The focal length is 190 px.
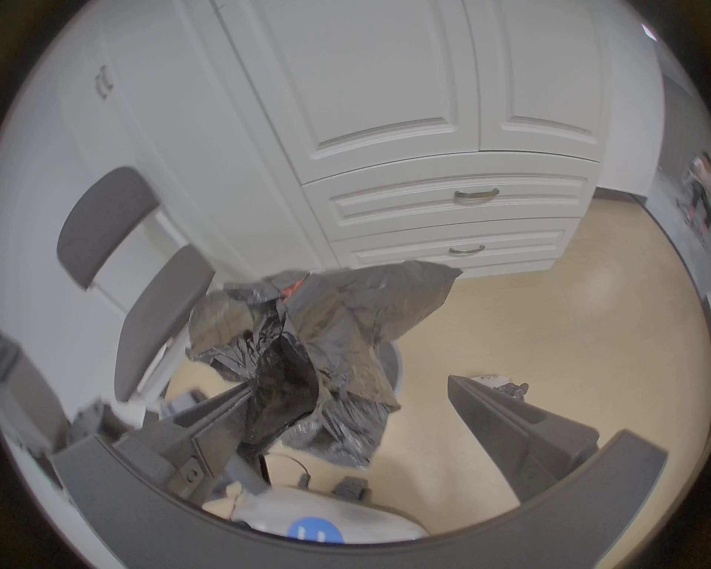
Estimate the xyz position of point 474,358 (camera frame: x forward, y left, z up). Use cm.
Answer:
(48.6, -34.8, -21.0)

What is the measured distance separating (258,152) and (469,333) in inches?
29.14

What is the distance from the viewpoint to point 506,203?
383mm

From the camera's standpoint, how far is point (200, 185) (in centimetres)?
39.0

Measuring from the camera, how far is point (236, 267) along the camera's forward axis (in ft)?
2.223

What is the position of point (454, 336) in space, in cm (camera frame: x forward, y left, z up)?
(54.3, -30.7, -15.7)

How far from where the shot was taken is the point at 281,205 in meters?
0.452

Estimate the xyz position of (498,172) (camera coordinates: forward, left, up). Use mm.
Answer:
(323, -317, 252)

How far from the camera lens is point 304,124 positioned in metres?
0.295

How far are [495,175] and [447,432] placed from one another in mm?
632

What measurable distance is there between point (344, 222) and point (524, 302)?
65.1cm

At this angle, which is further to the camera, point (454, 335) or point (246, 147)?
point (454, 335)

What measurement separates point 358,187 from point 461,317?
1.633 ft

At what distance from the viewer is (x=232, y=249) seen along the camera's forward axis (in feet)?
1.940

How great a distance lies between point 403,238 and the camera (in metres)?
0.518

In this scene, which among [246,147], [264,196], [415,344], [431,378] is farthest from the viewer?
[415,344]

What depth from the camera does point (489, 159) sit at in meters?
0.306

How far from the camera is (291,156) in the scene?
1.147 ft

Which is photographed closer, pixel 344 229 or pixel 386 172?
pixel 386 172

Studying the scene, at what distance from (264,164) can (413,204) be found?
359 mm

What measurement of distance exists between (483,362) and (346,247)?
20.73 inches

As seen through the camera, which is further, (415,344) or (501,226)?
(415,344)

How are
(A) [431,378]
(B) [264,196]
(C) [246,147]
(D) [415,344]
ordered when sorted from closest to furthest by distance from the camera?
(C) [246,147], (B) [264,196], (A) [431,378], (D) [415,344]
